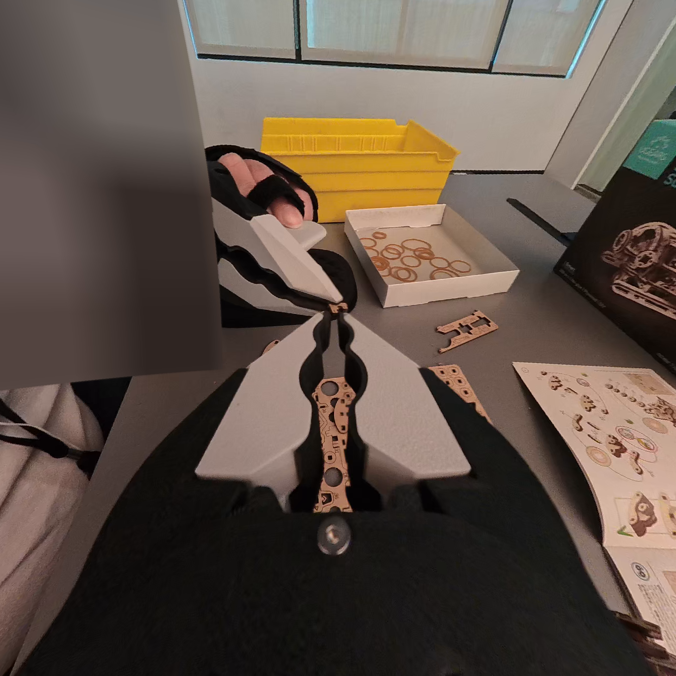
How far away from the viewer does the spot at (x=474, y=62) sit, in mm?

I'd estimate 2223 millimeters.

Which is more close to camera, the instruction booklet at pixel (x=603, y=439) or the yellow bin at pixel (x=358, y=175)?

The instruction booklet, I think.

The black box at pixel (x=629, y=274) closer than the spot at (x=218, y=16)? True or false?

true

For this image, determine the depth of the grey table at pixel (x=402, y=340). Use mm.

Looks like 300 millimeters.

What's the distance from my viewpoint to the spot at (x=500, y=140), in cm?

I'd estimate 258.1 centimeters.

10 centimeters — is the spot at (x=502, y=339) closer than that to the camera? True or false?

false

